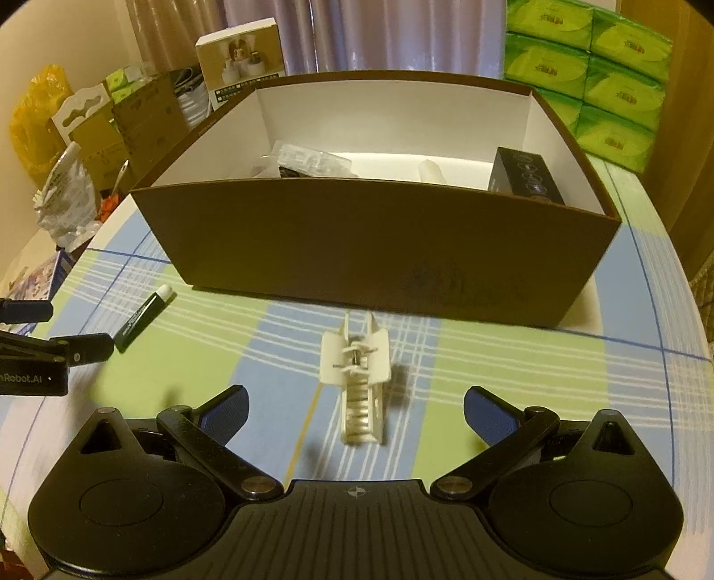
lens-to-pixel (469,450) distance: 20 centimetres
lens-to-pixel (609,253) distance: 28 centimetres
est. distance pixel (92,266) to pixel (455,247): 45 centimetres
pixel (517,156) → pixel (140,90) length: 125 centimetres
